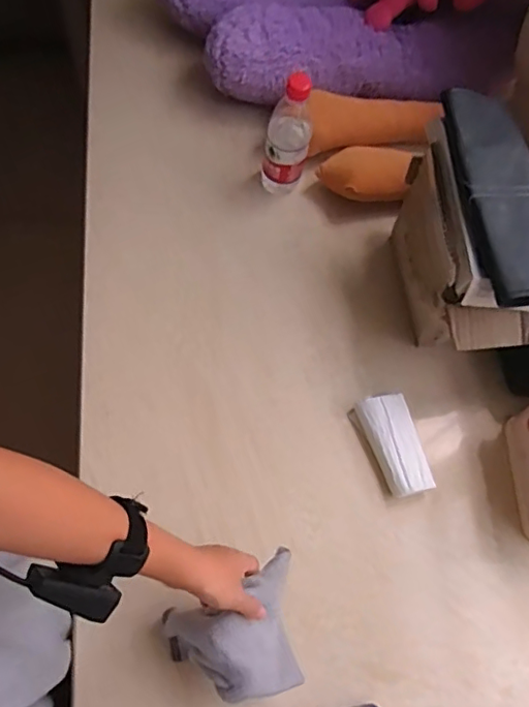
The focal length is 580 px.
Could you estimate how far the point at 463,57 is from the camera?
3.209ft

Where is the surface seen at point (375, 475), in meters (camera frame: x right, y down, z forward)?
(0.140, 0.158, 0.739)

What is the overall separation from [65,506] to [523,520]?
59.7 cm

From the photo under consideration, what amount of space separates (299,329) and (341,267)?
0.12 meters

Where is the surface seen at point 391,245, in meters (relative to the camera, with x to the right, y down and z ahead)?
(0.184, -0.156, 0.886)

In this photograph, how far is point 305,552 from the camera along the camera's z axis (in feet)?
2.25

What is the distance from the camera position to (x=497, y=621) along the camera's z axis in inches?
26.91

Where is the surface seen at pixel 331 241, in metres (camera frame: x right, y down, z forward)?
(0.097, -0.165, 0.889)

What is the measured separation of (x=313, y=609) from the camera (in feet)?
2.16

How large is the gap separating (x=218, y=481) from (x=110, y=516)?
32.6 cm

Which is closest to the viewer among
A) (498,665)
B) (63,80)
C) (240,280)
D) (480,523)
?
(498,665)

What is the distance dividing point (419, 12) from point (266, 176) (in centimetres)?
36.1

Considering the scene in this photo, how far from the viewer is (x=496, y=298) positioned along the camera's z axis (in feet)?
2.13

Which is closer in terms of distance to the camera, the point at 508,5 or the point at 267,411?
the point at 267,411

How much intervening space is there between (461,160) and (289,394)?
0.34m

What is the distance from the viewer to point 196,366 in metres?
0.77

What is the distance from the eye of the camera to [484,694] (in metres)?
0.65

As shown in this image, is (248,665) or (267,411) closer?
(248,665)

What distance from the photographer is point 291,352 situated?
31.49 inches

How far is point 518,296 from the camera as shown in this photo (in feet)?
2.07

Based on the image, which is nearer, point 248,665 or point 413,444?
point 248,665

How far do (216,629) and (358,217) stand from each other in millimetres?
626

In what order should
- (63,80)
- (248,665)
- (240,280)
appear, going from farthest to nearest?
(63,80), (240,280), (248,665)
